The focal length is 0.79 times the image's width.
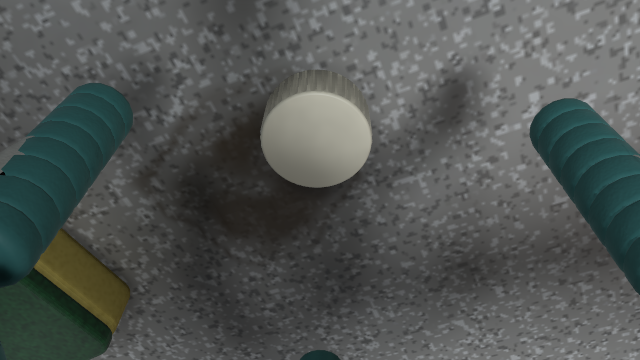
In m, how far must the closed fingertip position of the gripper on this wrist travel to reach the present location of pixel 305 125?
0.042

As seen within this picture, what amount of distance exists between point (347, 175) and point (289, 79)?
0.122 ft

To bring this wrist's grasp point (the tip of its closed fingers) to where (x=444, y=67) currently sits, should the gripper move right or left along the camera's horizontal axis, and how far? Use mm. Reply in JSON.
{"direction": "right", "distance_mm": 39}

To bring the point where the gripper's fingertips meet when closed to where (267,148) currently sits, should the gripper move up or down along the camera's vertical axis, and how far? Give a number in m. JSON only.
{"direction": "up", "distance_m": 0.020}

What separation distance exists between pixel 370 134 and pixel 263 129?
0.112 feet

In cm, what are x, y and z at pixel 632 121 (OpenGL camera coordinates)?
(11.0, 2.1, -17.9)

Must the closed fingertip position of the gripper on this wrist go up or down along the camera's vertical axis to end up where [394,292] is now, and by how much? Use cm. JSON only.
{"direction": "down", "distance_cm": 4.1}

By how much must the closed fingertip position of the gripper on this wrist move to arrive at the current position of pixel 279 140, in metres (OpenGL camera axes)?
(-0.015, 0.022, -0.035)

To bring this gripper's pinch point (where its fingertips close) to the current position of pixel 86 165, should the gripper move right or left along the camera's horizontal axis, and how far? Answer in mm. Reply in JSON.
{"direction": "left", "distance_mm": 43}

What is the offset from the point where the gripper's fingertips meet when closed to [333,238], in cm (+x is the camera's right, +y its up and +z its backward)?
(0.4, -1.5, -8.2)

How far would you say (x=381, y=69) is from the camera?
17.0cm

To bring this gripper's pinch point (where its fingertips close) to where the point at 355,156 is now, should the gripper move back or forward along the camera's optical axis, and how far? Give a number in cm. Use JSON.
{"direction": "forward", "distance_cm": 3.8}

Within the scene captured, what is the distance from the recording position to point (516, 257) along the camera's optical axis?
0.709 ft

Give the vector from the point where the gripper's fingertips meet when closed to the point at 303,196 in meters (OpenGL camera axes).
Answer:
(-0.008, 0.003, -0.069)

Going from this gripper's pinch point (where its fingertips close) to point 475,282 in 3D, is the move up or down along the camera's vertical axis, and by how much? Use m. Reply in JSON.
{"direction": "down", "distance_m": 0.036}

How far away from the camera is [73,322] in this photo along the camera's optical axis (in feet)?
0.640

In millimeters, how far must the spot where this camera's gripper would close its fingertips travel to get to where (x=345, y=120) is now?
42

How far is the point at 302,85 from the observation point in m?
0.160

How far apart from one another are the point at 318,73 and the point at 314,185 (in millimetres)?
38

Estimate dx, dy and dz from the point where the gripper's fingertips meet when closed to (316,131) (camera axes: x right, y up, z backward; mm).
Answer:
(-3, 25, -33)
